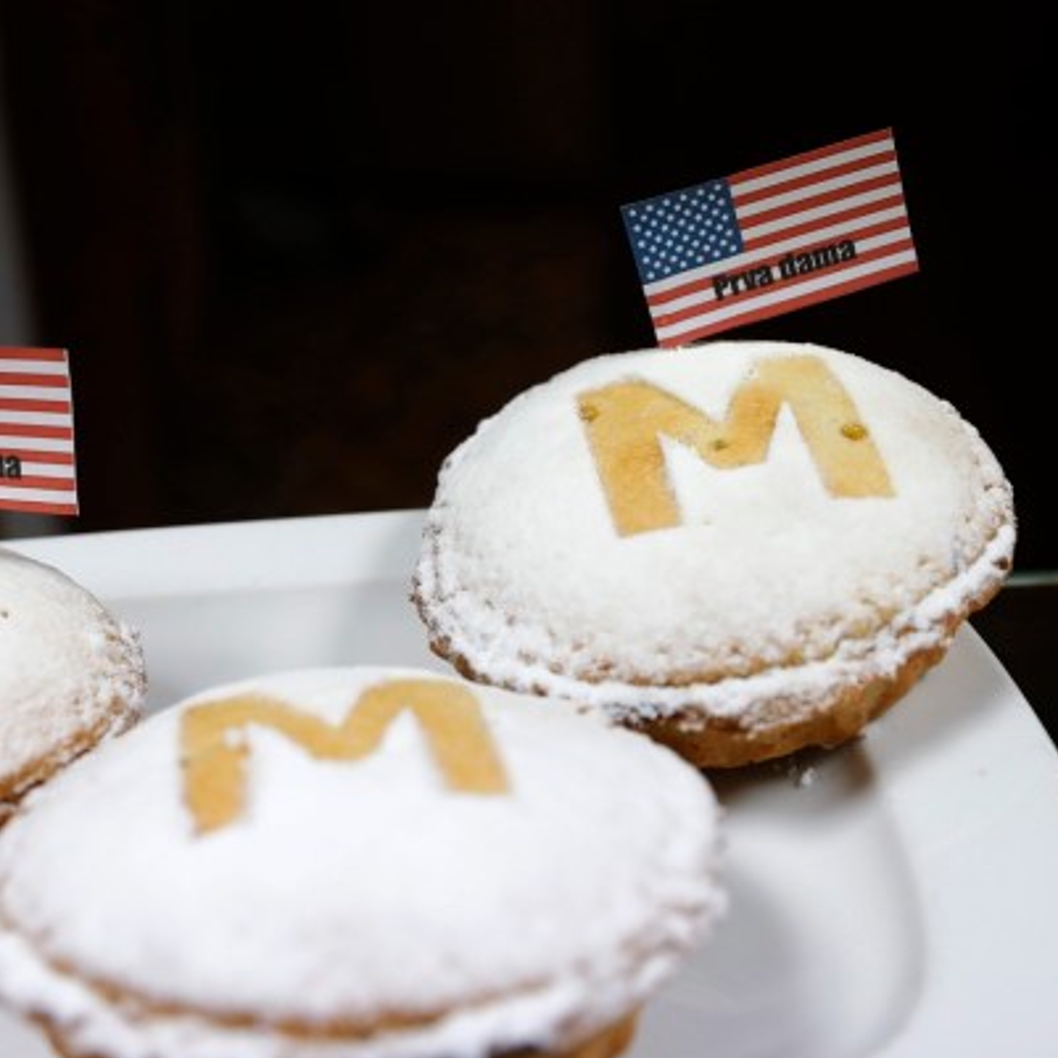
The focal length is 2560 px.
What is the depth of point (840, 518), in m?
0.323
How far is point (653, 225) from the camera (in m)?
0.344
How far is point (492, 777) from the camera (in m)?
0.277
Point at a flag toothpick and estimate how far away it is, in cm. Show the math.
Location: (771, 238)
Endpoints: (642, 280), (901, 196)
Span in the image = sqrt((901 - 642)^2 + (280 - 196)^2) = 272 px
Physical span ≈ 3.7 cm
Distance from the camera = focal length * physical span / span in the image = 2560 * 3.7 / 272 = 34.8 cm
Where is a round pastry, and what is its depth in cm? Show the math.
Location: (713, 542)
Endpoints: (418, 563), (1014, 526)
Span in the image = sqrt((1014 - 418)^2 + (563 - 526)^2) = 597 px
Physical span ≈ 7.6 cm
Distance from the camera = focal length * physical span / span in the image = 2560 * 7.6 / 597 = 32.6 cm
